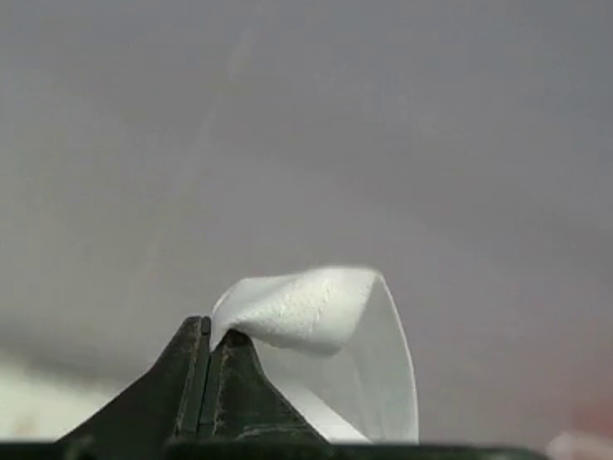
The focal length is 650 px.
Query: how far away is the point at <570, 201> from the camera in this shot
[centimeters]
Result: 64.0 centimeters
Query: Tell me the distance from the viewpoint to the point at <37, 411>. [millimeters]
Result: 635 millimeters
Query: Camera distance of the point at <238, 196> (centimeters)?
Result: 59.3 centimeters
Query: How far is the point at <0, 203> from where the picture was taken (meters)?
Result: 0.567 meters
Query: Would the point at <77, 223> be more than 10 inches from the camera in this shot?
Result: yes
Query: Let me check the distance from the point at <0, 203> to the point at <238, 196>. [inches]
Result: 8.5 inches
